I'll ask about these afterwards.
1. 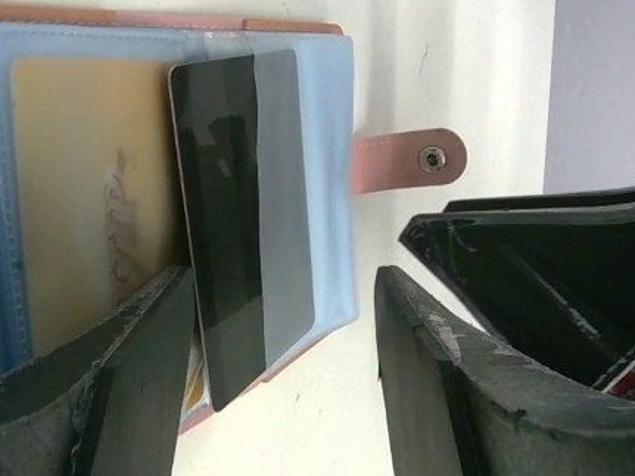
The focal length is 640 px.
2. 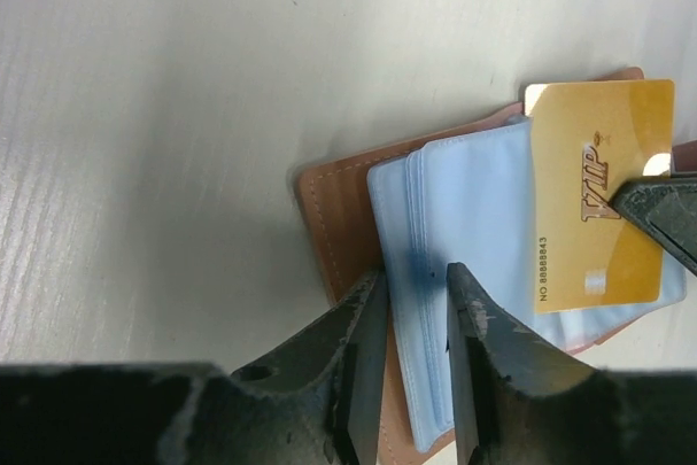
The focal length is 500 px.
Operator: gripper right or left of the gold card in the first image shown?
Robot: right
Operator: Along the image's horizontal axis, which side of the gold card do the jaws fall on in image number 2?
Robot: left
